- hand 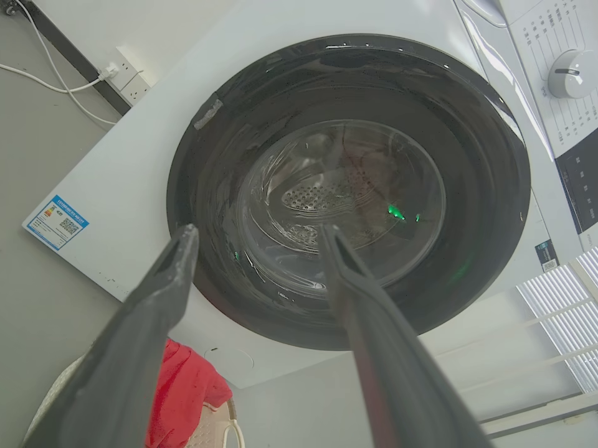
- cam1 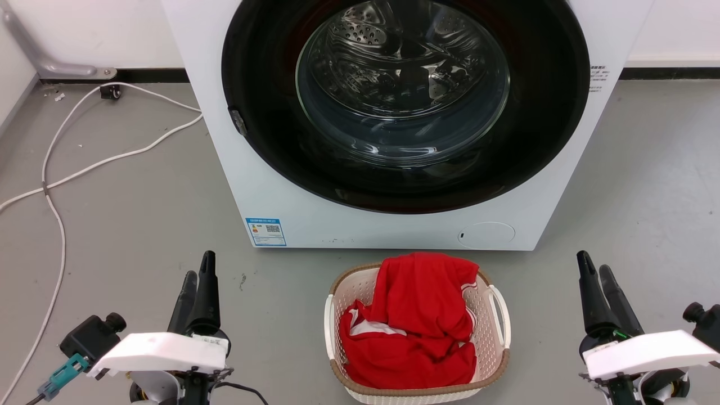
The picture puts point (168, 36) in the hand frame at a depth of 87.3 centimetres.
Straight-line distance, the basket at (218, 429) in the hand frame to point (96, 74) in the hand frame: 110.9 centimetres.
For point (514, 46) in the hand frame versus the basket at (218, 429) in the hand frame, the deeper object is the basket at (218, 429) in the hand frame.
